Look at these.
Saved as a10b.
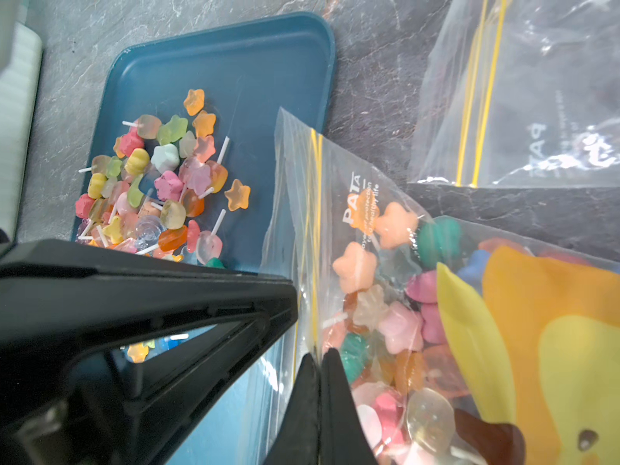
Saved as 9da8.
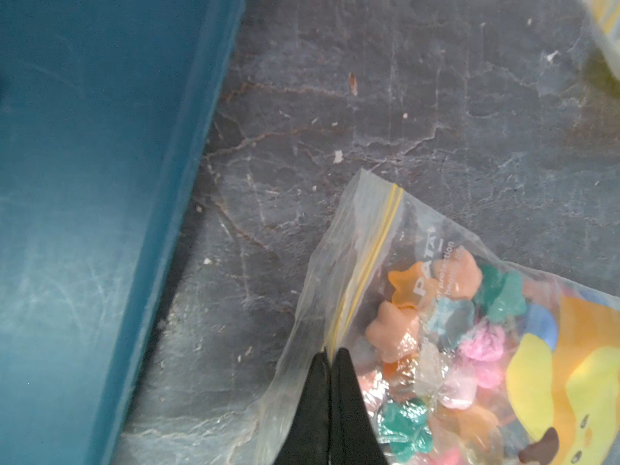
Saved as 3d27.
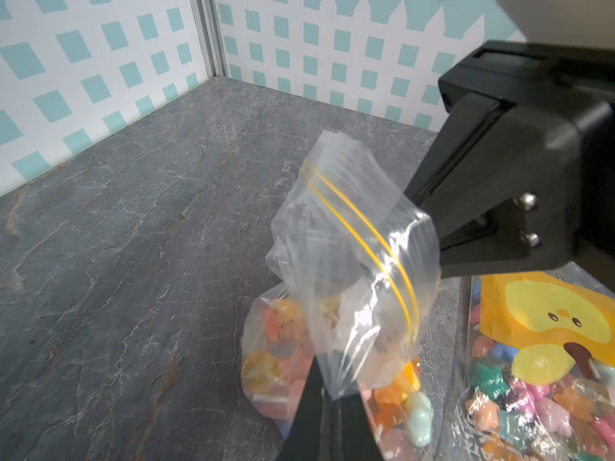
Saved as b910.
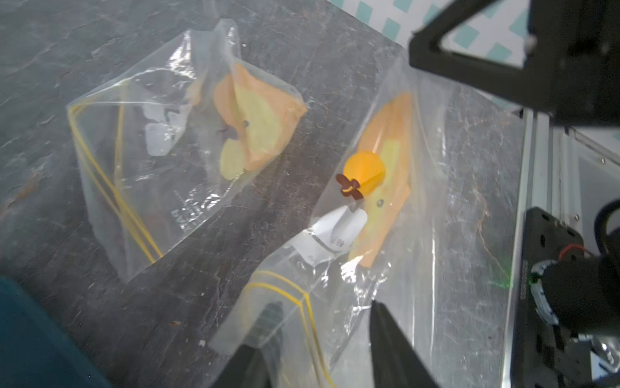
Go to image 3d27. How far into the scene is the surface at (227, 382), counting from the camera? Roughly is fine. I'd estimate 20 cm.
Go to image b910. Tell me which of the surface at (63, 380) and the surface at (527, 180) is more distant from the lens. The surface at (527, 180), I'd say.
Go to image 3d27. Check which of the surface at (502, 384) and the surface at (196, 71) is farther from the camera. The surface at (196, 71) is deeper.
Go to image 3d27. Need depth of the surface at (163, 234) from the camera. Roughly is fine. I'd estimate 28 cm.
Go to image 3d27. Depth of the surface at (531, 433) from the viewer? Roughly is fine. The depth is 17 cm.
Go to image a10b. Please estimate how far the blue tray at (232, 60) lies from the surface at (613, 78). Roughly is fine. Just about 24 cm.
